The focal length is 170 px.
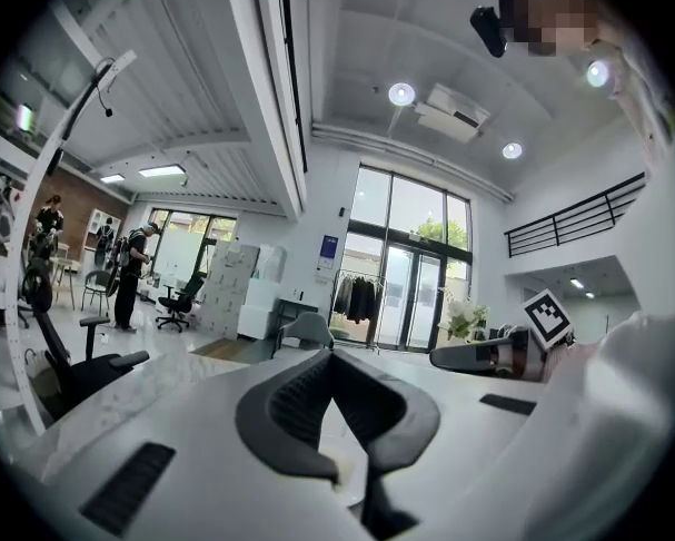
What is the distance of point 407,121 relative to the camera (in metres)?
3.35

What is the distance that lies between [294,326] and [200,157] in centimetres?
297.1

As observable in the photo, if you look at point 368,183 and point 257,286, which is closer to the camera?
point 257,286

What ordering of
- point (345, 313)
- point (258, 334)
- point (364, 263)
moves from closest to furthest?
point (258, 334) < point (345, 313) < point (364, 263)

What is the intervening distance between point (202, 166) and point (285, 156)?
172.3 cm

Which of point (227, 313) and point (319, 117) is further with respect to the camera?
point (319, 117)

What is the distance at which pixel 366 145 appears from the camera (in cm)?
362.1

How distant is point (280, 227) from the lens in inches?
133.92

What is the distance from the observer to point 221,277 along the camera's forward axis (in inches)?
106.29

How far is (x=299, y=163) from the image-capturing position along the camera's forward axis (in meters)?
2.21

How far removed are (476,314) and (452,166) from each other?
498.3cm

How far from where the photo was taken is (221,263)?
272.7 cm

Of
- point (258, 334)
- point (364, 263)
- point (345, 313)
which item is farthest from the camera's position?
point (364, 263)

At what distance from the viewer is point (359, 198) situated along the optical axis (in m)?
3.92

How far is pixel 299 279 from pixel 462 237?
14.916 ft

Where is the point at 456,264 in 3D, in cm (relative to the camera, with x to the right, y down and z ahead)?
(323.0, -16.2, 406.1)

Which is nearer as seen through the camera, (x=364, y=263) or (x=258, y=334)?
(x=258, y=334)

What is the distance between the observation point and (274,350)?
1.35 m

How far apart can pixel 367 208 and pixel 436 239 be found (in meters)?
2.01

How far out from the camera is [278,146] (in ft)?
5.24

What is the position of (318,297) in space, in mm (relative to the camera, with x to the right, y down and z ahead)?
(-371, 540, 3272)

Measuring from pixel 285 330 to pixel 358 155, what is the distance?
4421 millimetres

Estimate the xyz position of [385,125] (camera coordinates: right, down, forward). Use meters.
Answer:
(1.349, -3.977, 3.689)
